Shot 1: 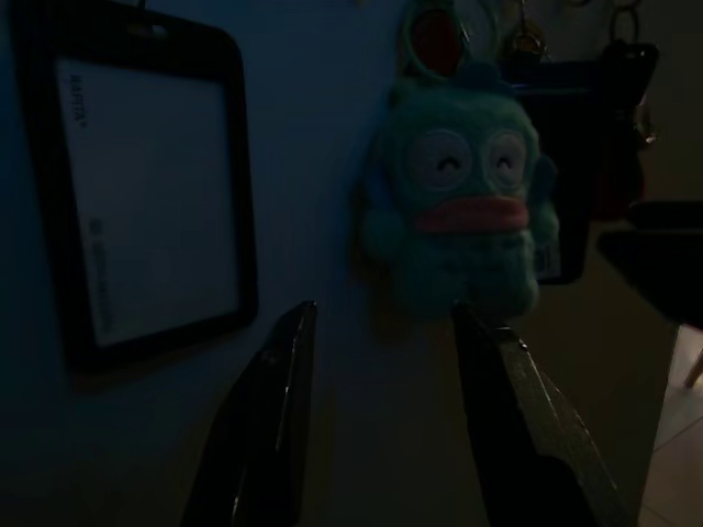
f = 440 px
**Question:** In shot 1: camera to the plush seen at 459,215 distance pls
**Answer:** roughly 6.9 in

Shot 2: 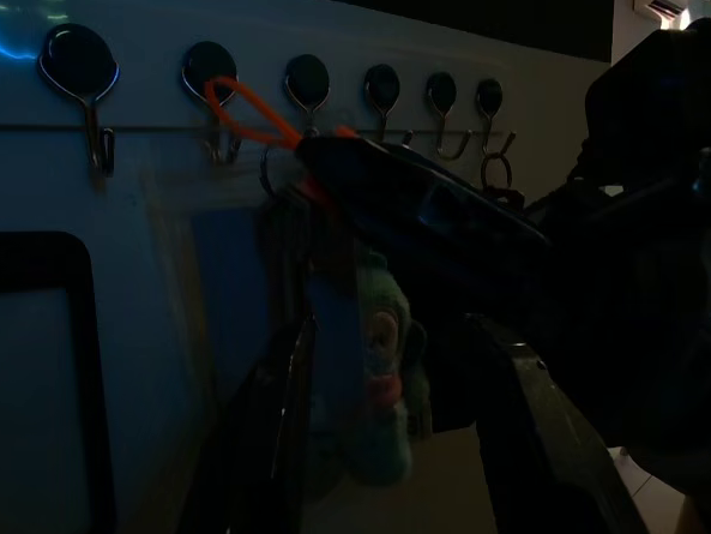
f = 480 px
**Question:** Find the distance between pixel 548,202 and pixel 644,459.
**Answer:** roughly 3.4 in

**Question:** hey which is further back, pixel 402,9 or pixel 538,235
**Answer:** pixel 402,9

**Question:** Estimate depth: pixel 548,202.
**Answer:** roughly 5.4 in

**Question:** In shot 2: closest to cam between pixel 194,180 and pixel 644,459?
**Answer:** pixel 644,459

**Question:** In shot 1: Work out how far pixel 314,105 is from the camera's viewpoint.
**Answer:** roughly 6.9 in

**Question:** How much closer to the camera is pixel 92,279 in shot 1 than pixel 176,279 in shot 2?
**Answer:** 1.8 in

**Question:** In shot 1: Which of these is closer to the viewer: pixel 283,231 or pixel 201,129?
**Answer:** pixel 201,129

